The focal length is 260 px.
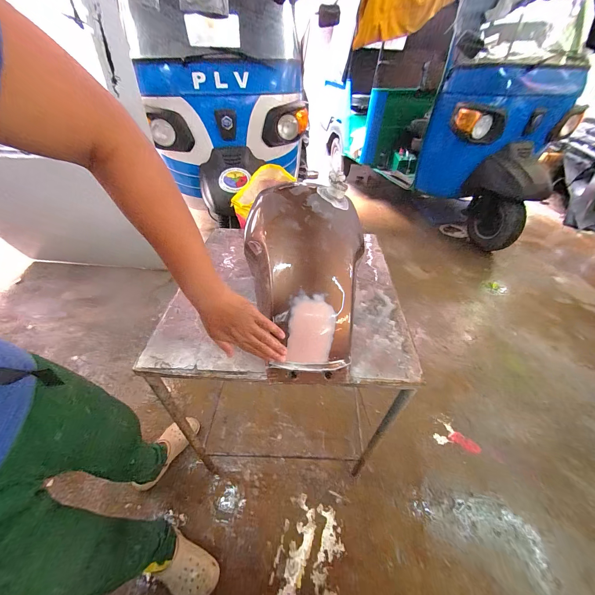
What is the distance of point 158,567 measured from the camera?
0.750m

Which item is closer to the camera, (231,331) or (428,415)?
(231,331)

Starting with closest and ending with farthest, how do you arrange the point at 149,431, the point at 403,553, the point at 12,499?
1. the point at 12,499
2. the point at 403,553
3. the point at 149,431

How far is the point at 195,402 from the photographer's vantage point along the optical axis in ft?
3.885

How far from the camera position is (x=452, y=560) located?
85.8 cm

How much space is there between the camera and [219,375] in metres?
0.531

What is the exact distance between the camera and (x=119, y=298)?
1.665m

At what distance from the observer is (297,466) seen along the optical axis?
39.83 inches

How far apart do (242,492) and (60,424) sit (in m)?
0.735

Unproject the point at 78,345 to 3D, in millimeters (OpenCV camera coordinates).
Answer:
(-1193, 262, 1411)

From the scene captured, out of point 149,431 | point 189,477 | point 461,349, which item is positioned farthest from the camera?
point 461,349

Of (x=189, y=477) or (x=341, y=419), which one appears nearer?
(x=189, y=477)

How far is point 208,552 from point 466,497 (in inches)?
36.56

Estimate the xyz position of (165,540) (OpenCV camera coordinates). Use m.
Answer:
(-0.401, 0.736, 0.785)

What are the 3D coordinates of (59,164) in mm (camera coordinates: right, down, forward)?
(-1230, -690, 1342)

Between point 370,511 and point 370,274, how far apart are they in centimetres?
84.7

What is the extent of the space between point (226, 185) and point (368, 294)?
3.889 feet

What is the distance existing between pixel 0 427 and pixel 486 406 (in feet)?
5.164

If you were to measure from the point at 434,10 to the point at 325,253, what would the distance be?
4.275 feet

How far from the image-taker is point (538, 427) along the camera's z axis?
1142mm

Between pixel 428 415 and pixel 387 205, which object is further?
pixel 387 205

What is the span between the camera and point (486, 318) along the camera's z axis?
5.260 feet

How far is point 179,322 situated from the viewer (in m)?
0.622
